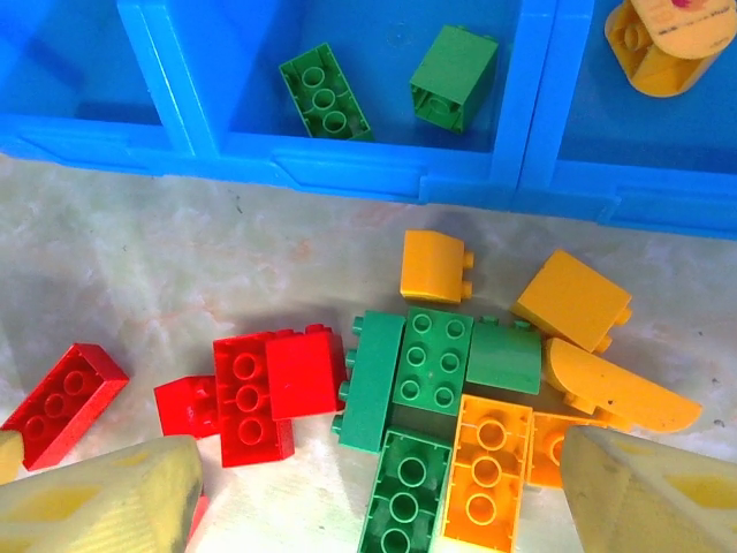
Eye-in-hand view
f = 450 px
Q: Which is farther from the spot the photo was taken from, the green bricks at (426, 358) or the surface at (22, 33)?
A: The surface at (22, 33)
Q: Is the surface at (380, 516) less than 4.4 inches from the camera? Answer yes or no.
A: No
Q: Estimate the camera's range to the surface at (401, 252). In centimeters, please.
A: 25.0 centimeters
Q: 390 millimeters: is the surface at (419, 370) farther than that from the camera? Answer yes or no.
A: No
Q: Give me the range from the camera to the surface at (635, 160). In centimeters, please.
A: 23.6 centimeters
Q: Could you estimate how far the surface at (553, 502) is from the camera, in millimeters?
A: 212 millimeters
